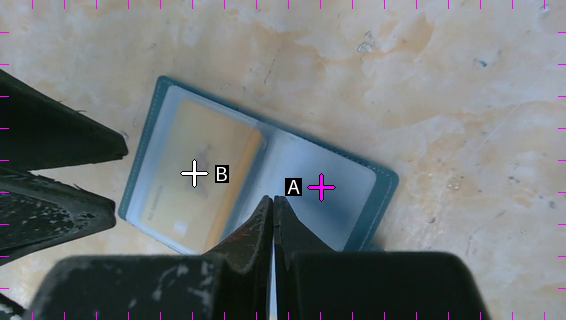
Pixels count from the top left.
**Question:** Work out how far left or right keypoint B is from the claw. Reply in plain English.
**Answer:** Best guess: 2.0 inches to the left.

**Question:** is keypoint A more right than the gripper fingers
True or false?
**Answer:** true

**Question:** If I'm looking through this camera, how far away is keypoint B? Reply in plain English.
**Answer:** It's 6.9 inches away.

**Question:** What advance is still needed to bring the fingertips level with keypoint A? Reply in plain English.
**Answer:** 0.5 inches.

